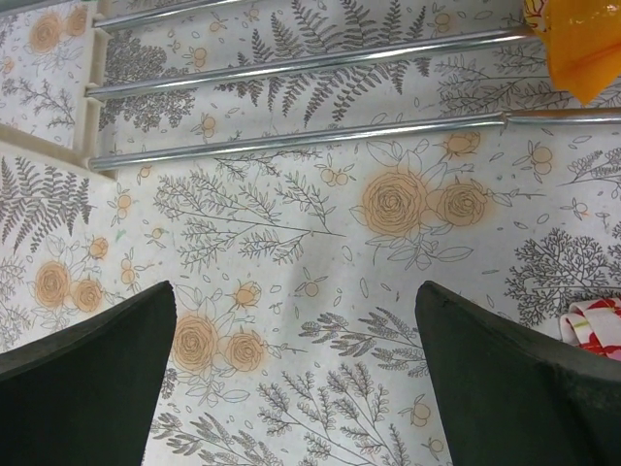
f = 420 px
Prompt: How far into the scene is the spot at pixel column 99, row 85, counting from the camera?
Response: Roughly 334 mm.

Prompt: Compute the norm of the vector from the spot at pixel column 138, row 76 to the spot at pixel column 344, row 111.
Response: Roughly 184 mm.

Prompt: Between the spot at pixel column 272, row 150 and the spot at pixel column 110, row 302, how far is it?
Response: Roughly 175 mm.

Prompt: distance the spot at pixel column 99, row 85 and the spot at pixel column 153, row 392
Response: Roughly 297 mm.

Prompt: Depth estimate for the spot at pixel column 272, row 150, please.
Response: Roughly 299 mm.

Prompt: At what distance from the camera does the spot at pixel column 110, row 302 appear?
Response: Roughly 326 mm.

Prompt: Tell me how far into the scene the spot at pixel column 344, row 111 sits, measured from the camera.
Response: Roughly 287 mm.

